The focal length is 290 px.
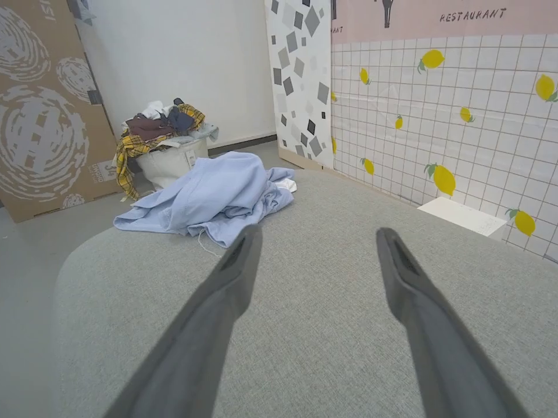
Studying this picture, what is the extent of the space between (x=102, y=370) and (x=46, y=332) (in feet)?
2.449

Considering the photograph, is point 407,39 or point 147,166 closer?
point 407,39

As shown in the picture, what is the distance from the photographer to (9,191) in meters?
1.378

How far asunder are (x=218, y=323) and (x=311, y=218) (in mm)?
374

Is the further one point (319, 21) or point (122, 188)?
point (122, 188)

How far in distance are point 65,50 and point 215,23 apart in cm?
83.1

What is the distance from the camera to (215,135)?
160.2 centimetres

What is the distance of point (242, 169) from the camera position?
448 millimetres

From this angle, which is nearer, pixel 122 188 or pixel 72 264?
pixel 72 264

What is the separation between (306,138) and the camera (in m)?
1.509

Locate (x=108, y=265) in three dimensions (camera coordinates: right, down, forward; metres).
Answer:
(-0.241, 0.080, 0.429)

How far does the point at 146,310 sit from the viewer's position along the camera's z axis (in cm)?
33.6

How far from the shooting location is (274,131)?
2195 millimetres

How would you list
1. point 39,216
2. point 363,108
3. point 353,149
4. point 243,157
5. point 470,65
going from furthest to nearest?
point 39,216 > point 353,149 > point 363,108 > point 470,65 > point 243,157

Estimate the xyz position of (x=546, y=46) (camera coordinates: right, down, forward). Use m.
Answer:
(0.603, -0.370, 0.566)

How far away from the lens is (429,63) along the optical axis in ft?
2.679

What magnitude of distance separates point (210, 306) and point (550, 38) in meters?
0.881

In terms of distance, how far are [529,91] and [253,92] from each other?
1672 millimetres

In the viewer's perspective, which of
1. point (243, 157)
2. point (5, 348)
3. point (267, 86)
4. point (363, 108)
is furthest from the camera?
point (267, 86)

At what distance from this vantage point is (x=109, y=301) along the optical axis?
0.364 metres

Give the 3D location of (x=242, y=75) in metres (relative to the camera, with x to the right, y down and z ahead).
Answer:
(-0.241, -0.888, 1.925)

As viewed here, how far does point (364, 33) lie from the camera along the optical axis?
0.980 metres

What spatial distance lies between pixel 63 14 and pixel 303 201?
4.617 feet
